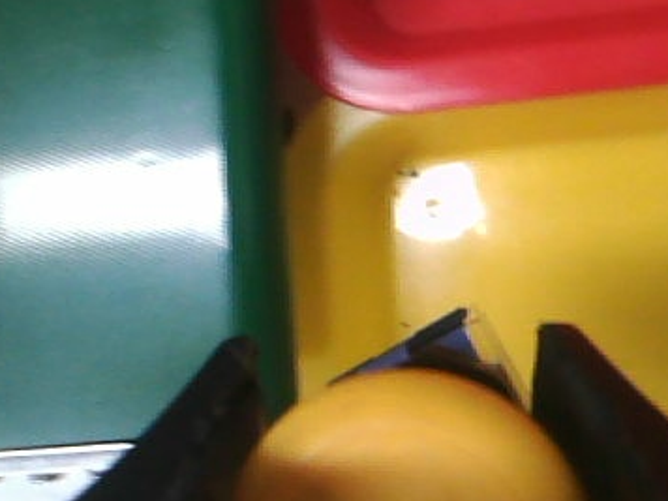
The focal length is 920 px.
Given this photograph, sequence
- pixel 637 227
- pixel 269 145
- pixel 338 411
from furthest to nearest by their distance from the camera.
1. pixel 637 227
2. pixel 269 145
3. pixel 338 411

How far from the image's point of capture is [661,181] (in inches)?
9.44

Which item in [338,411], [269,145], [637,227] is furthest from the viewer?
[637,227]

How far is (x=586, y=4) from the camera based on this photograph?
0.776 feet

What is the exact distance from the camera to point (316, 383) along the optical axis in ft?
0.809

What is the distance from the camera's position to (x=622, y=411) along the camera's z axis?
9.0 cm

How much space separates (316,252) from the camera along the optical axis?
0.243 meters

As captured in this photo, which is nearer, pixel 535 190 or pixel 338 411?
pixel 338 411

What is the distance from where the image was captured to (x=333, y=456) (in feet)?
0.309

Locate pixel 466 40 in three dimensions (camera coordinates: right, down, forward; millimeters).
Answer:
(34, -54, 231)

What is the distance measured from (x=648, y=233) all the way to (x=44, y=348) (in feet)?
0.498

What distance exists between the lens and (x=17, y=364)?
210mm

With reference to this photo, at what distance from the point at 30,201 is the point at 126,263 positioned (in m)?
0.026

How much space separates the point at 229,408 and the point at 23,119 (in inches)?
5.18

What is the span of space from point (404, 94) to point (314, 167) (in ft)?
0.110

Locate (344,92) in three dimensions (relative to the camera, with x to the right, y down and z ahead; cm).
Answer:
(0.2, -3.8, 22.3)

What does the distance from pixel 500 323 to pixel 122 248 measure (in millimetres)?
104

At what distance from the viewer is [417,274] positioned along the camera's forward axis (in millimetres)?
254

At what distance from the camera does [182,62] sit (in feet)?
0.648

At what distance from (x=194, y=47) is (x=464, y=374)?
0.372ft

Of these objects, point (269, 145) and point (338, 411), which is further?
point (269, 145)

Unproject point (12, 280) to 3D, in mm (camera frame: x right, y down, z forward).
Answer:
(-70, 6, 209)

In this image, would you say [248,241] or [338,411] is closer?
[338,411]
